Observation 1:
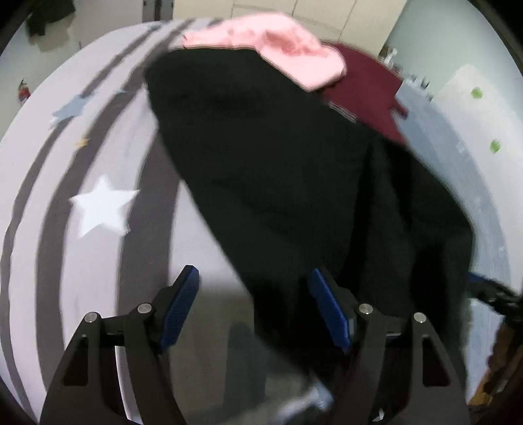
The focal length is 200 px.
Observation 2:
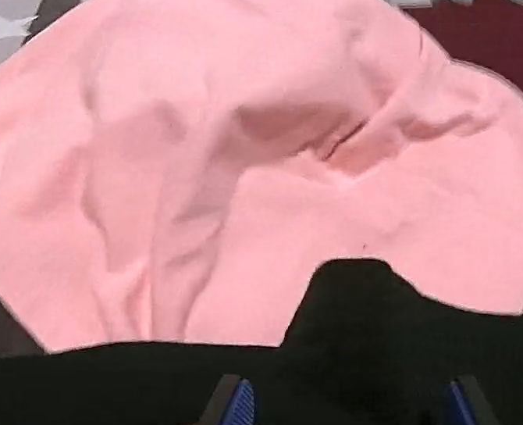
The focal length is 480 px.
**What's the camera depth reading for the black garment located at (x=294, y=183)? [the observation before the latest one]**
It's 14.2 centimeters away.

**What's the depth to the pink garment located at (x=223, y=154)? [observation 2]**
The pink garment located at (x=223, y=154) sits about 19.0 centimeters away.

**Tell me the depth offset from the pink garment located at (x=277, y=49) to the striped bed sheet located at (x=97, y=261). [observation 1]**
Around -14.6 centimeters, I think.

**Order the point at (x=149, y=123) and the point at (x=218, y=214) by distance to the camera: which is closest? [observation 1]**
The point at (x=218, y=214) is in front.

